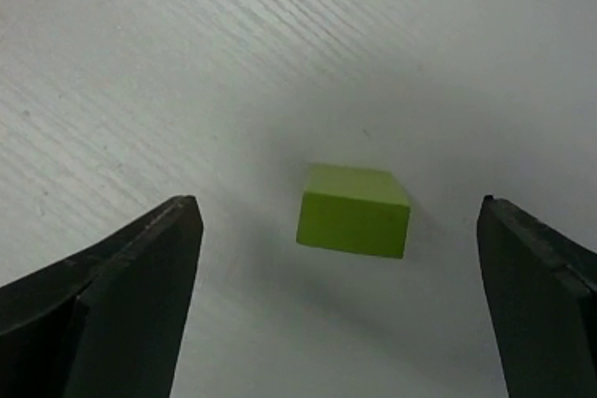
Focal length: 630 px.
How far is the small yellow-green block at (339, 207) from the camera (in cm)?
14.6
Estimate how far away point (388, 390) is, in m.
0.20
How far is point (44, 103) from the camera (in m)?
0.19
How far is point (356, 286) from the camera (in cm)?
19.4
